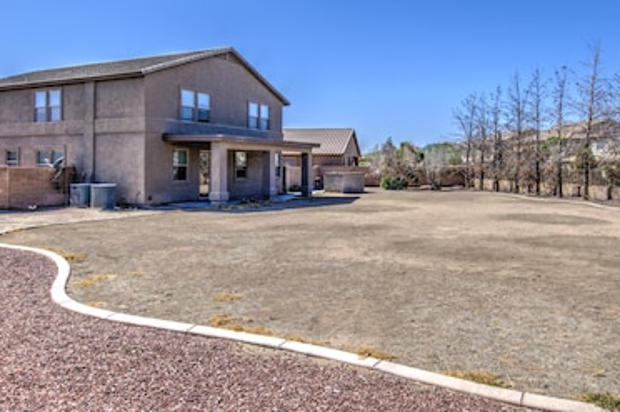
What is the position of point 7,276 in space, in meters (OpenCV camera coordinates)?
(-4.18, 0.93, 7.88)

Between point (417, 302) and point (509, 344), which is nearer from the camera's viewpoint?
point (509, 344)

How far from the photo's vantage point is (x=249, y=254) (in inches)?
376

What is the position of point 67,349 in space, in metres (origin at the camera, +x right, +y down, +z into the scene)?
(-2.06, 1.20, 4.87)

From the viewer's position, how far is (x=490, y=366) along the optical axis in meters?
4.23

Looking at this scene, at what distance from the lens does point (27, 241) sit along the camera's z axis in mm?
11358

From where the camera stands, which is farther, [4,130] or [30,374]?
[4,130]

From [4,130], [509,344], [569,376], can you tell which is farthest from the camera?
[4,130]

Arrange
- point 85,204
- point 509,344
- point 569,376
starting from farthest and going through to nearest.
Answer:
1. point 85,204
2. point 509,344
3. point 569,376

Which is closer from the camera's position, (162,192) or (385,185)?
(162,192)

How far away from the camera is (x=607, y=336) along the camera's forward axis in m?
4.87

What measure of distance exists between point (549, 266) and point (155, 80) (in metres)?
16.2

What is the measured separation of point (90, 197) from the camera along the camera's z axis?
19.6 m

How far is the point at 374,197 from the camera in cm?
2669

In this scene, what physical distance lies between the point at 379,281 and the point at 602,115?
2312cm

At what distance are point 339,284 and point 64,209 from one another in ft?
48.9

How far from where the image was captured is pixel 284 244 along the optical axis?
1070 centimetres

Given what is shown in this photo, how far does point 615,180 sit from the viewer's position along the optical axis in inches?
922

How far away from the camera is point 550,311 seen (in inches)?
226

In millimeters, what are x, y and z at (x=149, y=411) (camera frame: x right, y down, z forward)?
(-1022, 1313, 3670)

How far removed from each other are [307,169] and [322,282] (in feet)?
60.9

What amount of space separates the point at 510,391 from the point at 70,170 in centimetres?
2045

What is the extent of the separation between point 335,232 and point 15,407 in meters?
9.08
